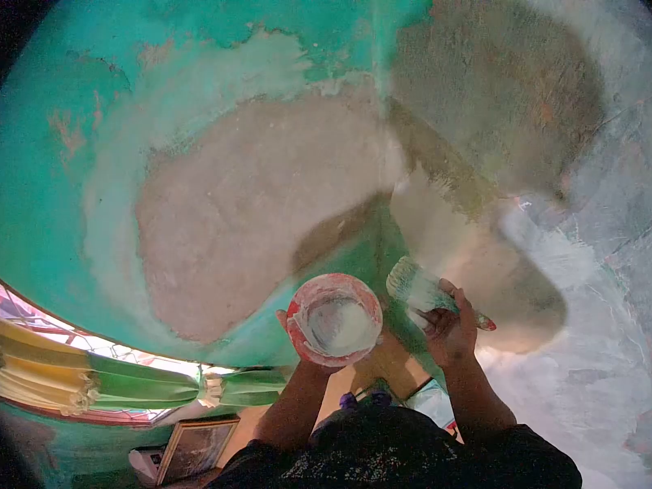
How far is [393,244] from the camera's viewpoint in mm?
823

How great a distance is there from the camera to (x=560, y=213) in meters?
0.225

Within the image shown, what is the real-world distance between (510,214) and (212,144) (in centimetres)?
46.3

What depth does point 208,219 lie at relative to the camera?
0.392 m

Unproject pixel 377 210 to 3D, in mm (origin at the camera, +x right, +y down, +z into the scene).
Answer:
(147, -99, 712)

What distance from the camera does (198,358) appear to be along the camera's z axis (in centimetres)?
70.6

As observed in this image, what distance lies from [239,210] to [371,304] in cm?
27.8

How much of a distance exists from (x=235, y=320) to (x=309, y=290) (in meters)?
0.381

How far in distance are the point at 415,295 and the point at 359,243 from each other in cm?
50.8

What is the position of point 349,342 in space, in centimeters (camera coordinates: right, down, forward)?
(3.6, 15.7, 38.0)

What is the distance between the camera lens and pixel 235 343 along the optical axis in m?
0.770

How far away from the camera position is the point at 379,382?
155.6 centimetres

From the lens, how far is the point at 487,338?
58.2cm

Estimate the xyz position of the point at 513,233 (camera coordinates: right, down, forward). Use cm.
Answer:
(30.7, -2.1, 32.8)

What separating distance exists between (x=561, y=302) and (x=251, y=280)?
2.170 feet

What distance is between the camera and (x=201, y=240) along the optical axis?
1.338ft

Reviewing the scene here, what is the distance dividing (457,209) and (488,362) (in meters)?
0.561

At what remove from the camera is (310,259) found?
72.1 cm
